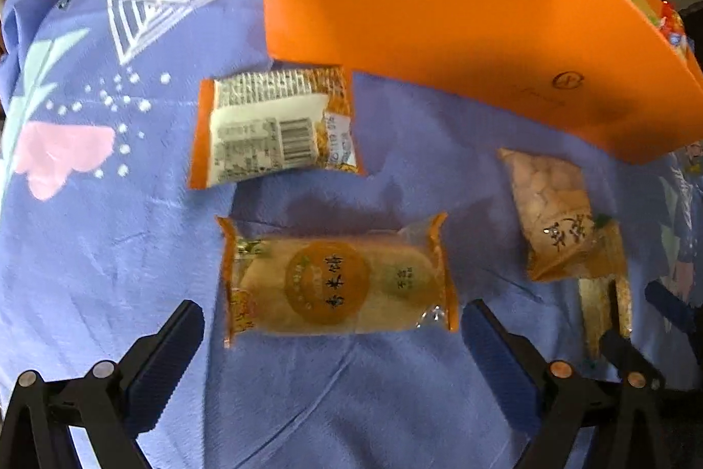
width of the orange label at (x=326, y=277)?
It's about 0.032 m across.
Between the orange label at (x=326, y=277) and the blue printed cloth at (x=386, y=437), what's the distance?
They're about 0.094 m apart.
